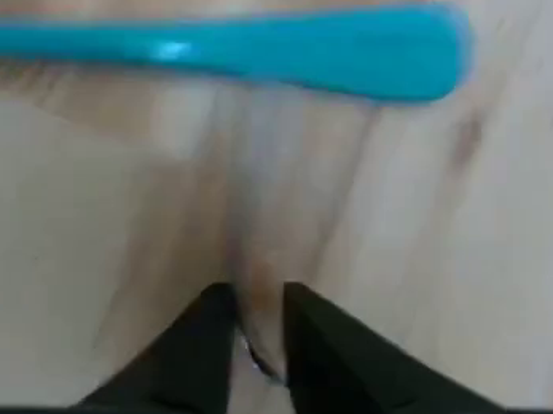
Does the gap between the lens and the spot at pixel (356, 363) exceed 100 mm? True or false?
false
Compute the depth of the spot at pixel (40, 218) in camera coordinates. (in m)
Looks like 0.095 m.
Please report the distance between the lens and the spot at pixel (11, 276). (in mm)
94 mm from the camera.
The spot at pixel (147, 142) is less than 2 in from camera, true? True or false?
false
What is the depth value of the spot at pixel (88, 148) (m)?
0.098 m from the camera.
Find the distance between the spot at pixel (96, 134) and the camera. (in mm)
I'd say 98 mm.
